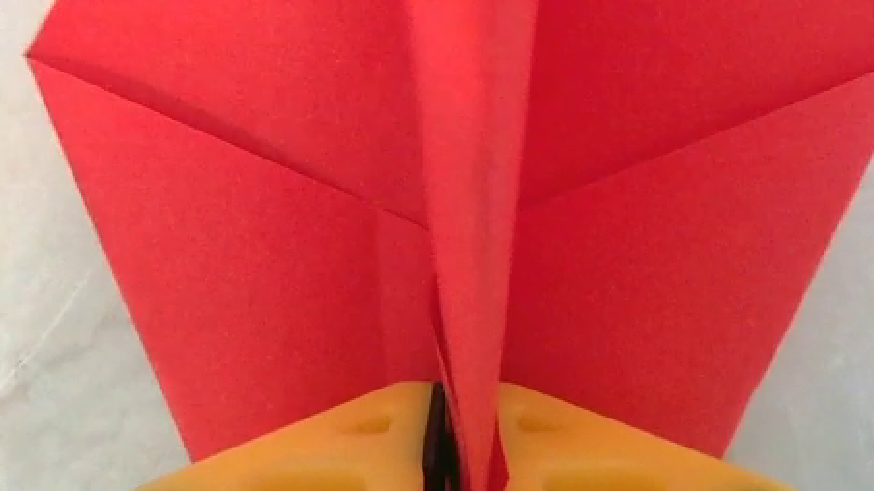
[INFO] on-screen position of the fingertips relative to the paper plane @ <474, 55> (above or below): below
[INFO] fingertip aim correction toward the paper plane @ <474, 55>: right: 2 mm / up: 39 mm
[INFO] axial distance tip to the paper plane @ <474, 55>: 21 mm
